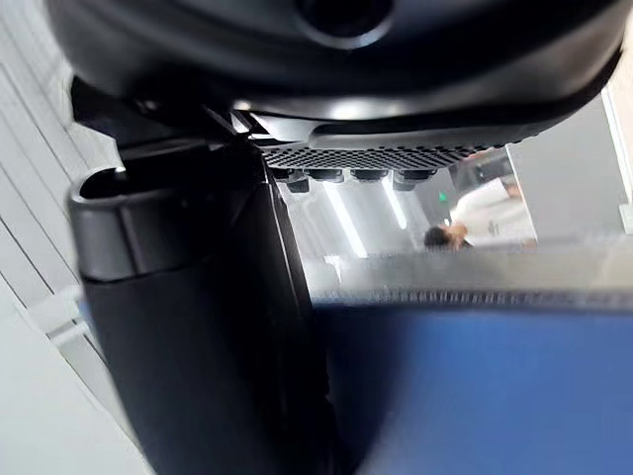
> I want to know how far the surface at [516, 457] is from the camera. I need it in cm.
Close to 7.5 cm.
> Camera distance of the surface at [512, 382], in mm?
I'd say 65 mm.
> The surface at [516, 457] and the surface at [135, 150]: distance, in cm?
Roughly 11.1 cm in a straight line.
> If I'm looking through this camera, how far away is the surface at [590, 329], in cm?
Estimated at 5.6 cm.
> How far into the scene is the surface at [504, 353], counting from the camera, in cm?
Roughly 6.3 cm from the viewpoint.
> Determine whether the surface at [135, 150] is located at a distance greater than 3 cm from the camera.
yes
